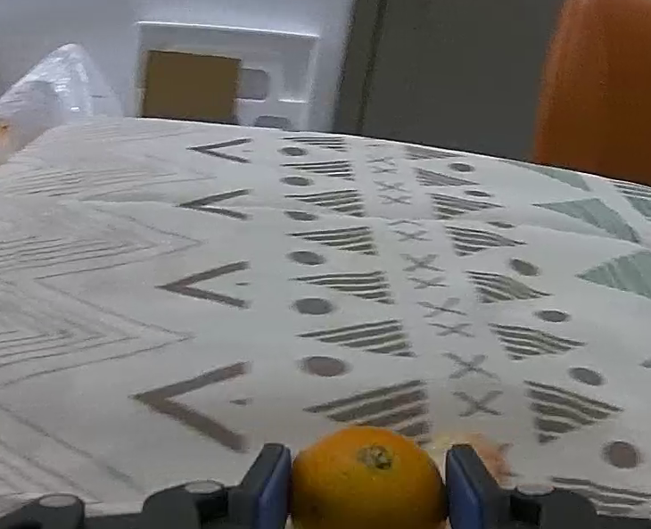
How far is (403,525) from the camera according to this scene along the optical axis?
0.406ft

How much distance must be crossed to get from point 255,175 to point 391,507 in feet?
1.071

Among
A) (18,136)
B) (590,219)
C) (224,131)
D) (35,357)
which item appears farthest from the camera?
(18,136)

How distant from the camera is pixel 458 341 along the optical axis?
0.297 meters

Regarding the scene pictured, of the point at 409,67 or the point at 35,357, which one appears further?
the point at 409,67

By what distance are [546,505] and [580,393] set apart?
20.4 centimetres

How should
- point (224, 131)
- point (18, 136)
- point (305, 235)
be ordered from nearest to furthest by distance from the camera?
point (305, 235) < point (224, 131) < point (18, 136)

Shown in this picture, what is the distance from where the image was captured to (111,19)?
1562 millimetres

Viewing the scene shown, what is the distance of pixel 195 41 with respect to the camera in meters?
1.575

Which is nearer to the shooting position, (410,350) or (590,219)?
(410,350)

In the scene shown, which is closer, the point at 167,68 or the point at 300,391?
the point at 300,391

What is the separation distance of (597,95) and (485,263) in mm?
430

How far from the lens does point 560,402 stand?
0.885ft

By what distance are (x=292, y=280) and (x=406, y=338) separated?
0.067 m

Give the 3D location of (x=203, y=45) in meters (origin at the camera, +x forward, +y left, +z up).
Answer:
(1.584, 0.309, 0.547)

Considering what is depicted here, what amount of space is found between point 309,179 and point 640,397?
0.809ft

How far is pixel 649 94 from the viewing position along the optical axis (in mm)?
737

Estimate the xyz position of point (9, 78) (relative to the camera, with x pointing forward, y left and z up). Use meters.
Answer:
(1.616, 0.864, 0.513)

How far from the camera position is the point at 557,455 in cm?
25.0

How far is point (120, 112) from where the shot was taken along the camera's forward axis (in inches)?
61.55

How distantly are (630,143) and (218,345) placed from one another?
2.135 feet

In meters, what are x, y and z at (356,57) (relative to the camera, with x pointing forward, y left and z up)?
(1.634, -0.073, 0.527)

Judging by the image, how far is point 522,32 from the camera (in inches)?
62.77
